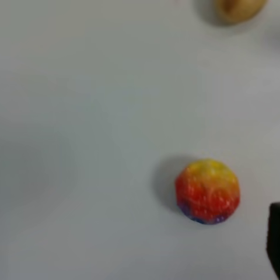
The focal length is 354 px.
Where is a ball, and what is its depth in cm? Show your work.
Location: (208, 191)
Opposite edges: (183, 169), (232, 214)
Size in pixels = √((232 - 183)² + (214 - 169)²) = 67 px
Real size ≈ 6.6 cm
Distance = focal length · real size / size in pixels = 354 · 6.6 / 67 = 34.9 cm
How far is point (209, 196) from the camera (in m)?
0.35
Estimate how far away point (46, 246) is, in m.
0.44
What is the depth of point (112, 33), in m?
0.46
